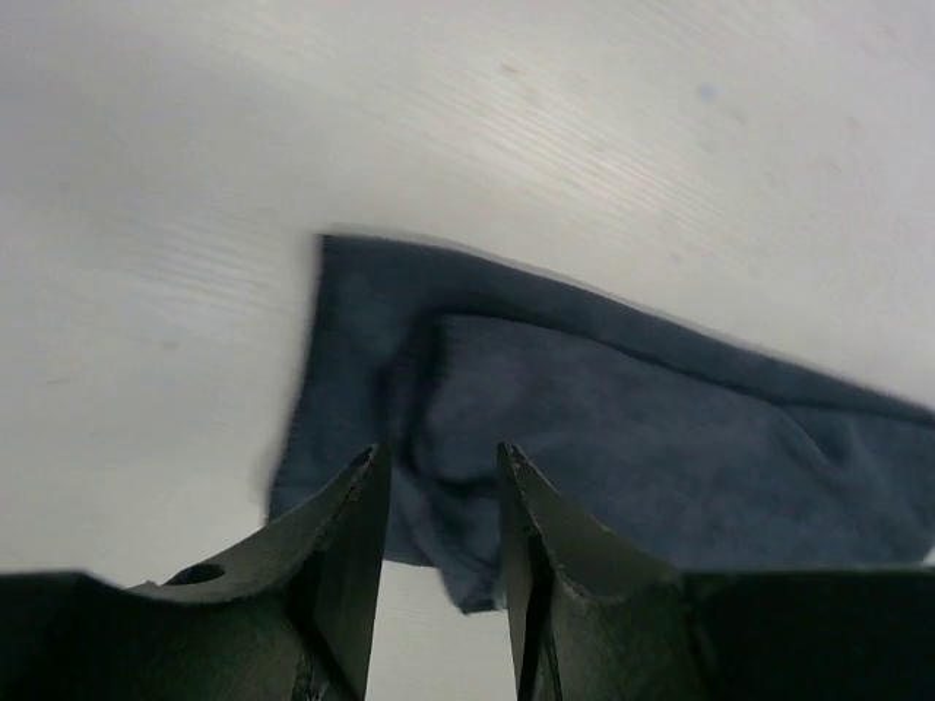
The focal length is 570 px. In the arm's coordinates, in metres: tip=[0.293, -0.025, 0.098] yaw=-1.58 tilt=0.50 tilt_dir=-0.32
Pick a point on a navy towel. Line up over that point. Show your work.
Navy towel: at (725, 456)
Where the gripper would land: (418, 340)
Offset right in the picture ≈ 0.148 m
Offset up in the picture ≈ -0.068 m
Picture right, in the arm's axes = (cos(yaw), sin(yaw)) = (cos(-1.58), sin(-1.58)) = (-0.009, -1.000)
Picture up, in the arm's axes = (-sin(yaw), cos(yaw)) = (1.000, -0.009)
Move = offset right × picture right + offset up × picture up = 0.148 × (-0.009, -1.000) + (-0.068) × (1.000, -0.009) = (-0.069, -0.147) m
Target = tip + move = (0.293, -0.025) + (-0.069, -0.147) = (0.224, -0.172) m
Distance to move = √((-0.069)² + (-0.147)²) = 0.162 m
Already lined up (within 0.02 m)? 0.162 ≥ 0.02, so no
